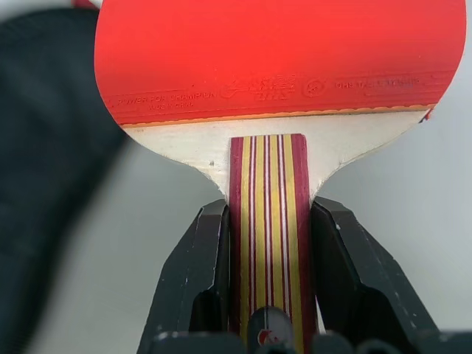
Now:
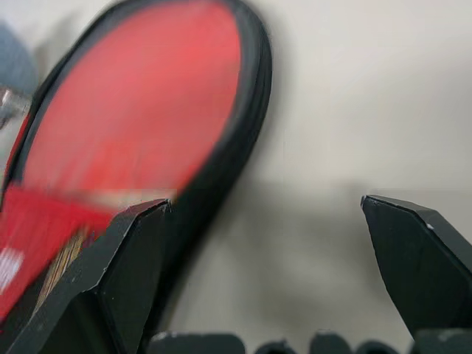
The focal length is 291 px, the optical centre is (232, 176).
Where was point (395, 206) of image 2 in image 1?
on the gripper
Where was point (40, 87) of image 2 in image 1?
out of view
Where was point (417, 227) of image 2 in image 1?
on the gripper
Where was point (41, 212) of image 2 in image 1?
out of view
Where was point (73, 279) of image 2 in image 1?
on the gripper
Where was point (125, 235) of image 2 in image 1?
on the gripper
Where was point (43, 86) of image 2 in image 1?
out of view
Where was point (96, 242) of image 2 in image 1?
on the gripper
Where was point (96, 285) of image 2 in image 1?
on the gripper
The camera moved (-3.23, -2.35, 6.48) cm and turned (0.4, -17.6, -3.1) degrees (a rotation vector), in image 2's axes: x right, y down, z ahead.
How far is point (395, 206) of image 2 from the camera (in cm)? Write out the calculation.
Same point in image 1: it moves with the camera, so can't triangulate
Depth by eye ~ 8.3 cm
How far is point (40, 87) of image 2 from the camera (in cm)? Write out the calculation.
Same point in image 1: out of view, so can't triangulate
Depth by eye ~ 25.6 cm
